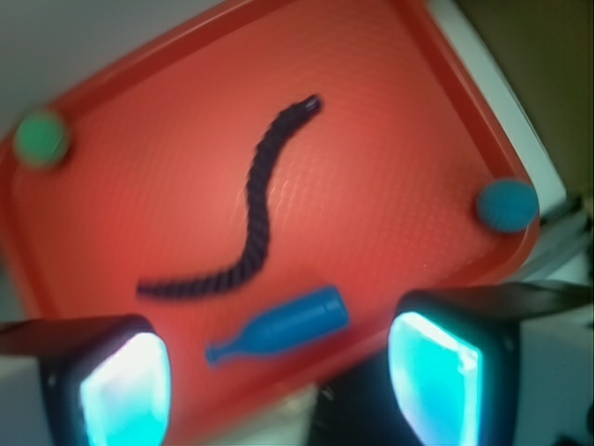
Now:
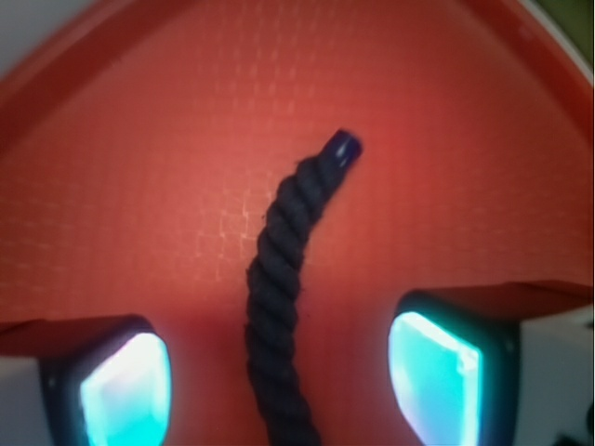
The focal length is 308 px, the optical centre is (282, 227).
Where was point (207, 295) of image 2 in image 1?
[240, 158]
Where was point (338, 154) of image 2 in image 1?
[312, 109]
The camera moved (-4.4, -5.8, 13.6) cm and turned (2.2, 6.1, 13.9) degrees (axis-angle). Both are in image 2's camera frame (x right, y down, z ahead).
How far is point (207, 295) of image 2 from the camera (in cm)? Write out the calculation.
Match in image 1: (240, 158)
Lens distortion: small
Without the rotation = (240, 158) rotated by (-2.2, -6.1, -13.9) degrees = (192, 185)
Parallax in y = 185 - 295 = -110 px
Pixels from centre = 185 - 227 = -42 px
Depth = (focal length · move down - pixels from centre · move ahead) / parallax = (308 · (-5.8) - (-42) · 13.6) / (-110) = (-1786.4 - (-571.2)) / (-110) = -1215.2 / (-110) = 11.0 cm
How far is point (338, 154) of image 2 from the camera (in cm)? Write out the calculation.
Match in image 1: (312, 109)
Lens distortion: small
Without the rotation = (312, 109) rotated by (-2.2, -6.1, -13.9) degrees = (252, 123)
Parallax in x = 252 - 338 = -86 px
Pixels from centre = 252 - 282 = -30 px
Depth = (focal length · move right - pixels from centre · move ahead) / parallax = (308 · (-4.4) - (-30) · 13.6) / (-86) = (-1355.2 - (-408)) / (-86) = -947.2 / (-86) = 11.0 cm
